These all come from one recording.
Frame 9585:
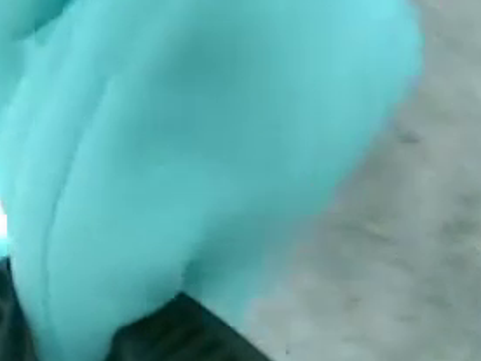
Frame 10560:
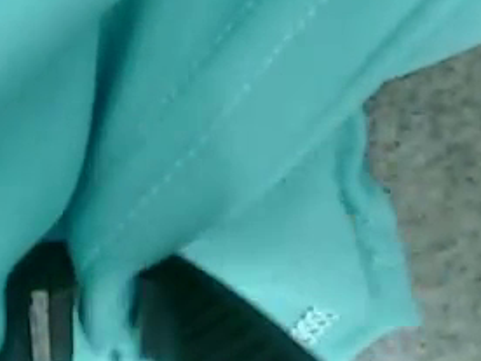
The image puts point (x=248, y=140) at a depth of 4.5 in.
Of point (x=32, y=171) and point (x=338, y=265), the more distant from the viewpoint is point (x=338, y=265).
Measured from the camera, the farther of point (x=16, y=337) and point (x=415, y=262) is point (x=415, y=262).
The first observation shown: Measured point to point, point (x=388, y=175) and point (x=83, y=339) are 4.9 in apart.
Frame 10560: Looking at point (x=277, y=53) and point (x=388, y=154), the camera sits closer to point (x=277, y=53).
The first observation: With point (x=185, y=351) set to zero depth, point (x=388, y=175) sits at 4.5 in.
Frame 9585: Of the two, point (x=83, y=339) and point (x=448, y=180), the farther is point (x=448, y=180).
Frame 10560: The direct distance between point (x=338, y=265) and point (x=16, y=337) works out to 2.4 in.
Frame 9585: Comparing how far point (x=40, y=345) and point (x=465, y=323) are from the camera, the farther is point (x=465, y=323).
